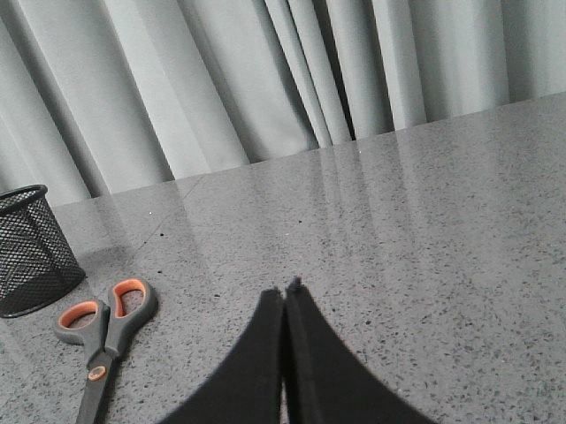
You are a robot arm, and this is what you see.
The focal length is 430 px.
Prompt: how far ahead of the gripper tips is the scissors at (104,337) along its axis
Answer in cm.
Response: 16.1 centimeters from the fingertips.

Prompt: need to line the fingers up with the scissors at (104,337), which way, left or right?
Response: Looks like left.

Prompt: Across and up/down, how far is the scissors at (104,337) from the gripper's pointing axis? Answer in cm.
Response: Move 12.8 centimeters left and 12.9 centimeters down.

